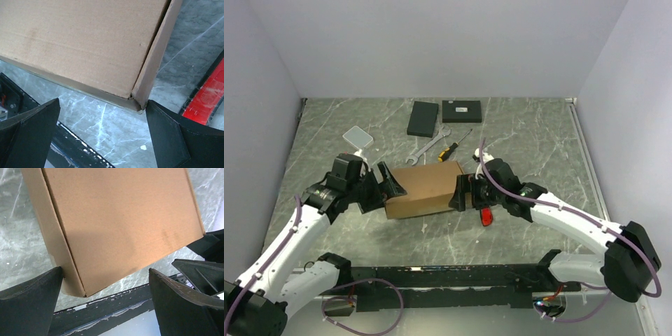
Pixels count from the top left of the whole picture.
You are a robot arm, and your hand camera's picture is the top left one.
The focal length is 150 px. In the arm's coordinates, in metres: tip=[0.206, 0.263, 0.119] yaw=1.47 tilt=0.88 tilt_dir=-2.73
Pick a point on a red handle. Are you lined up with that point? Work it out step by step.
Red handle: pixel (220, 91)
Where the gripper would land if it went straight down: (139, 87)
Gap right in the image ~ 0.102 m
Gap up in the image ~ 0.006 m (measured in the arm's xy plane; from this camera angle, the point appears below the landing spot)
Image right, in the arm's axes = (cos(yaw), sin(yaw)) = (cos(1.47), sin(1.47)) = (0.101, 0.995)
Image up, in the arm's axes = (-sin(yaw), cos(yaw)) = (-0.995, 0.101)
Move = gap right * image right + gap up * image up = 0.102 * (0.101, 0.995) + 0.006 * (-0.995, 0.101) = (0.004, 0.102) m
New position = tip + move = (0.206, 0.263) + (0.004, 0.102) = (0.210, 0.365) m
Distance to move = sqrt(0.004**2 + 0.102**2) = 0.102 m
Lined up (within 0.02 m)? 0.102 >= 0.02, so no
